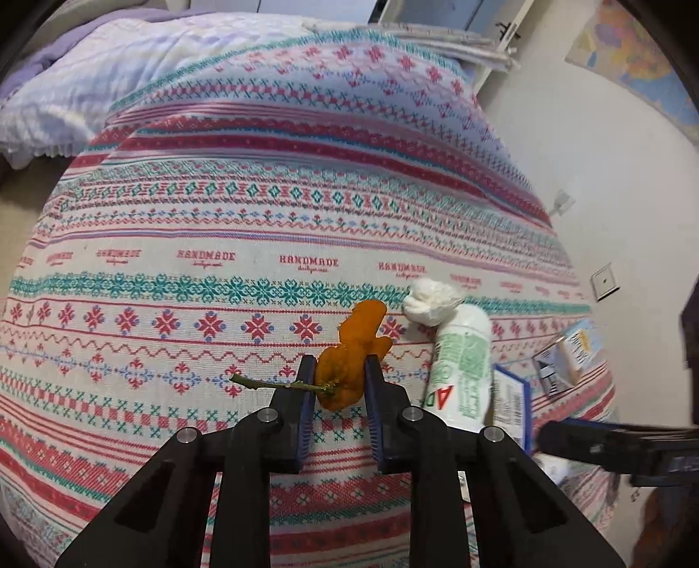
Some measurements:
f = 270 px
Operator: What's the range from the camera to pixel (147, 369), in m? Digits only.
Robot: 0.110
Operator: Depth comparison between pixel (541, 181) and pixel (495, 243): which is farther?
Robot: pixel (541, 181)
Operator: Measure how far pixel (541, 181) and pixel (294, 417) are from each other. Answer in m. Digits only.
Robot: 1.254
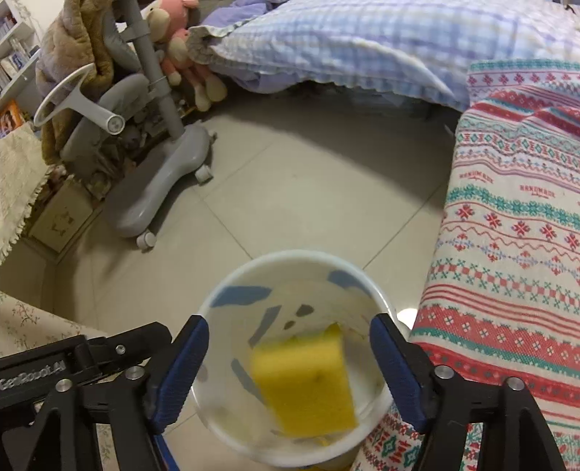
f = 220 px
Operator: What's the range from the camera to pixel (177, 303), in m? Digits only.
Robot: 0.632
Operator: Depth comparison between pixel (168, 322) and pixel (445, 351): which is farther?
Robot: pixel (168, 322)
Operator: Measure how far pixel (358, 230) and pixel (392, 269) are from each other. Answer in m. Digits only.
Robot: 0.135
